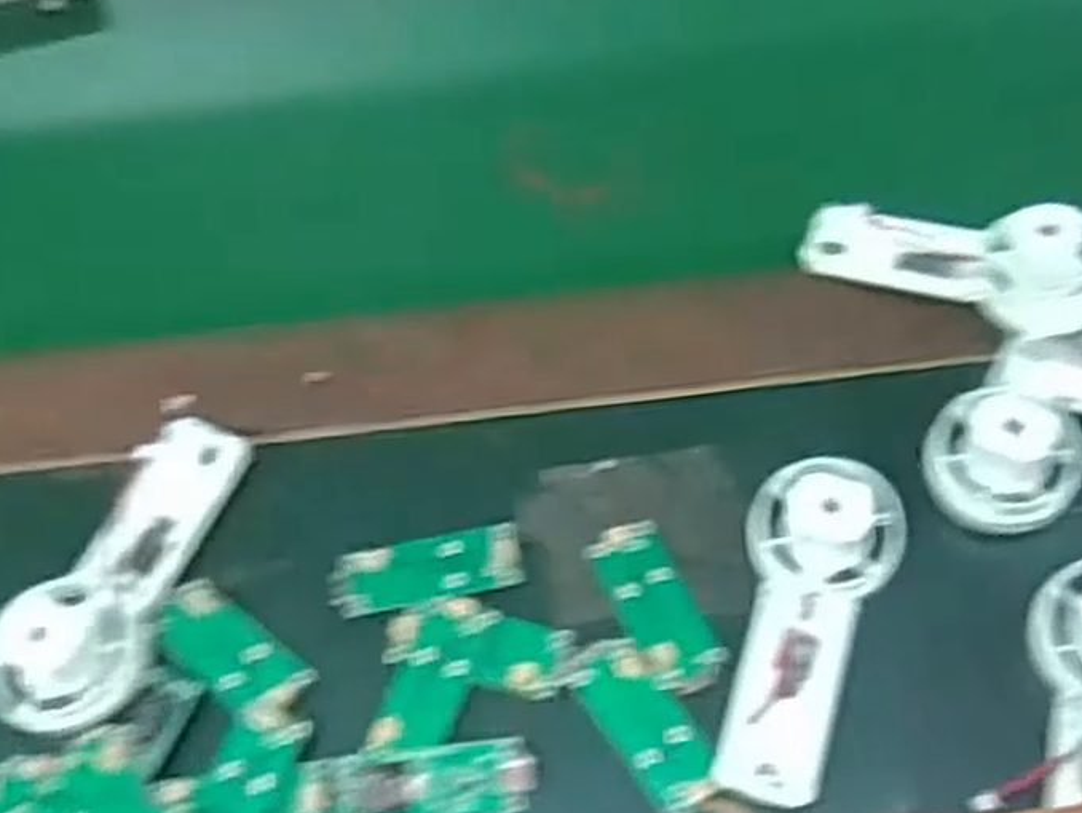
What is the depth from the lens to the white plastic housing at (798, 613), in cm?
34.2
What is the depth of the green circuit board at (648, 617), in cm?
35.9
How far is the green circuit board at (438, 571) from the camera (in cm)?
37.0
